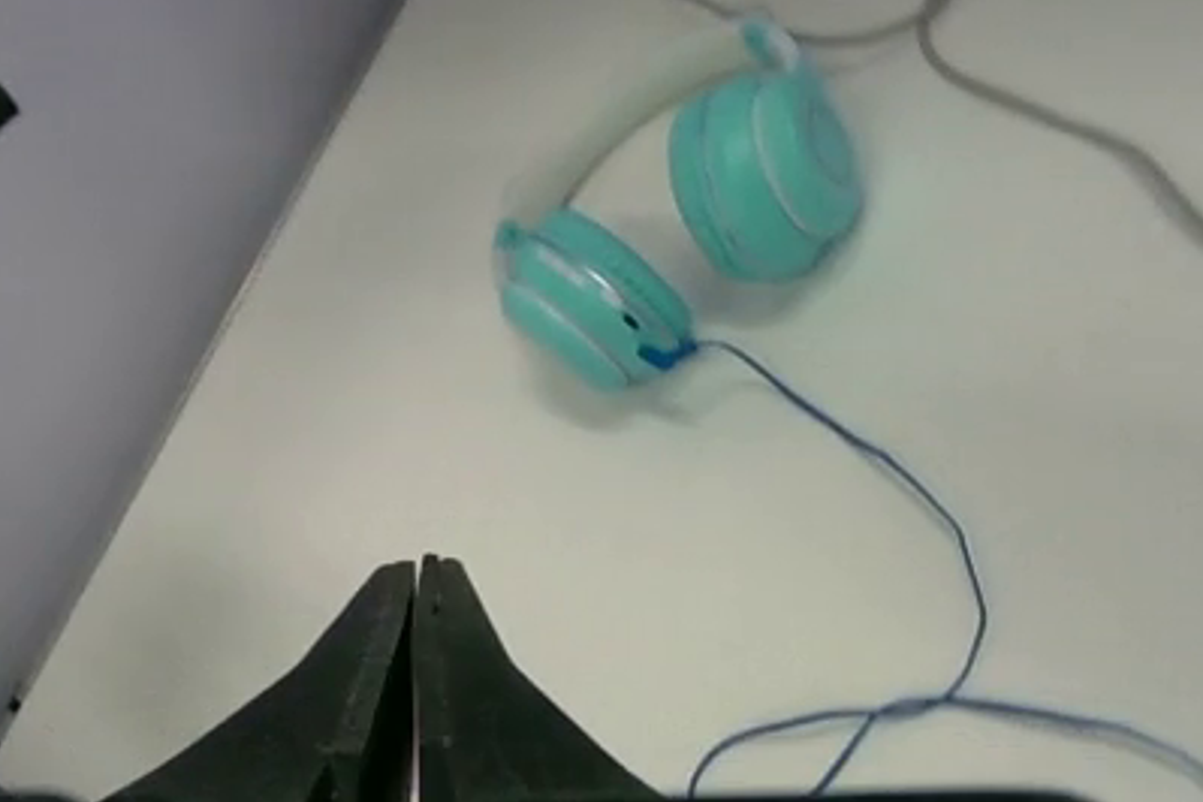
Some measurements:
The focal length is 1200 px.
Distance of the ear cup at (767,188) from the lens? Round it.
Around 18 inches.
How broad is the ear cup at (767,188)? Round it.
Just about 3 inches.
